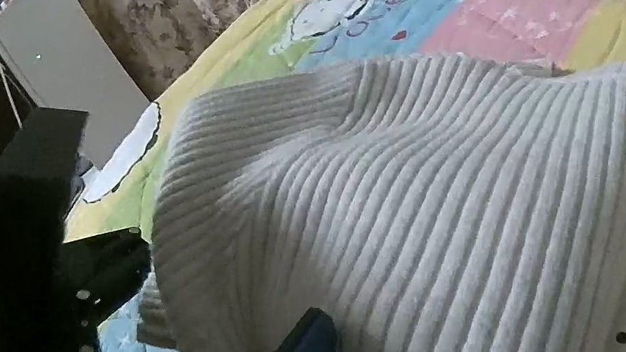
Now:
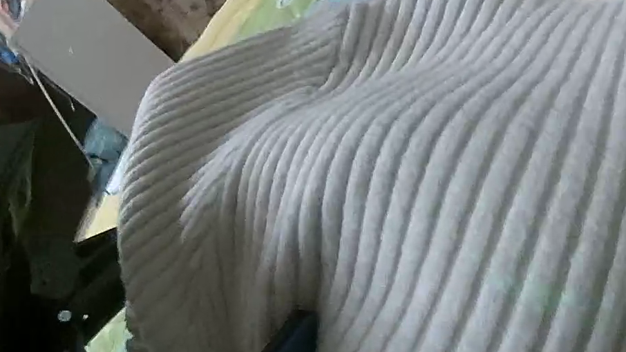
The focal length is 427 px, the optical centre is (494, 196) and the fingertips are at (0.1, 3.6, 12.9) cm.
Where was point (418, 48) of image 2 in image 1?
[417, 105]
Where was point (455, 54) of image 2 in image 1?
[449, 114]
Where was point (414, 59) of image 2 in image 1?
[414, 114]
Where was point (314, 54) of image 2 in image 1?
[334, 99]
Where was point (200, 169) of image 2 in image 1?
[235, 178]
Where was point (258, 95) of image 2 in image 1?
[285, 126]
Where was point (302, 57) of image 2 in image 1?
[324, 100]
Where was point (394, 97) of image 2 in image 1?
[407, 140]
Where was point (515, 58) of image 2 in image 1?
[495, 121]
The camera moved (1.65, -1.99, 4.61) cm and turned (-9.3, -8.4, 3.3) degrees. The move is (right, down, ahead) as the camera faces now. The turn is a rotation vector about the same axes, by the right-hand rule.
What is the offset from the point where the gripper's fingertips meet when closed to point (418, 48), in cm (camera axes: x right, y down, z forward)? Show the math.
Match in image 1: (417, 105)
Lens distortion: small
Without the rotation = (417, 105) rotated by (9.3, 8.4, -3.3) degrees = (471, 34)
Disparity in x = 471 - 418 = 53 px
Pixels from centre = 471 - 494 = -23 px
Depth = (focal length · move right - pixels from centre · move ahead) / disparity = (427 · 1.65 - (-23) · 4.61) / 53 = (704.55 - (-106.03)) / 53 = 810.58 / 53 = 15.3 cm
Right of the camera ≈ -2.9 cm
Down from the camera ≈ -5.6 cm
Offset = (right, down, depth) - fingertips = (-2.9, -5.6, 15.3) - (0.1, 3.6, 12.9) = (-3.0, -9.2, 2.4) cm
Between the fingers? no
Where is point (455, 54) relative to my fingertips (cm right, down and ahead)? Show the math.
Match in image 1: (449, 114)
Lens distortion: small
Without the rotation = (449, 114) rotated by (9.3, 8.4, -3.3) degrees = (504, 41)
Disparity in x = 504 - 455 = 49 px
Pixels from centre = 504 - 494 = 10 px
Depth = (focal length · move right - pixels from centre · move ahead) / disparity = (427 · 1.65 - 10 · 4.61) / 49 = (704.55 - 46.1) / 49 = 658.45 / 49 = 13.4 cm
Right of the camera ≈ -1.3 cm
Down from the camera ≈ -4.6 cm
Offset = (right, down, depth) - fingertips = (-1.3, -4.6, 13.4) - (0.1, 3.6, 12.9) = (-1.4, -8.2, 0.5) cm
Between the fingers? no
